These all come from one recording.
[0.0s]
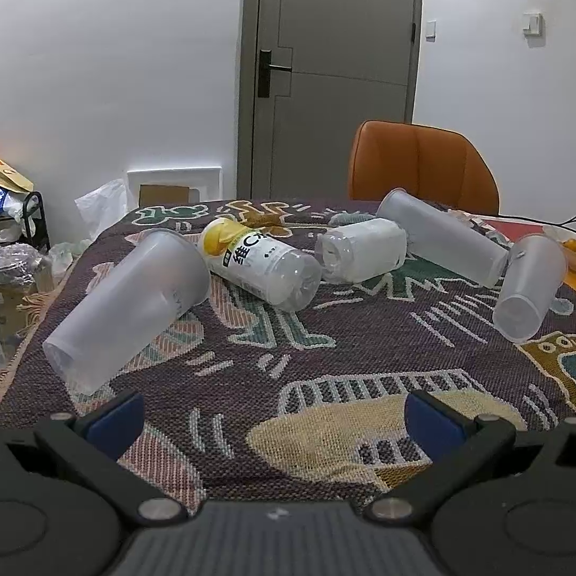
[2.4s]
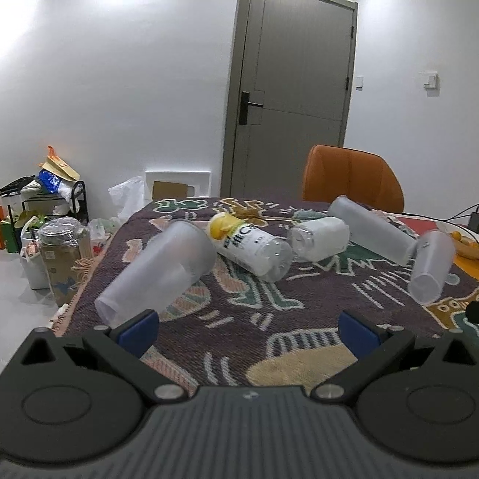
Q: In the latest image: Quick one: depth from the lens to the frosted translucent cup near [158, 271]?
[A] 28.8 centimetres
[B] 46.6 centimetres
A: A
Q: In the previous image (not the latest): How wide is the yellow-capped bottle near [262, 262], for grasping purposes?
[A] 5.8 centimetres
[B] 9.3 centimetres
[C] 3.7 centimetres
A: A
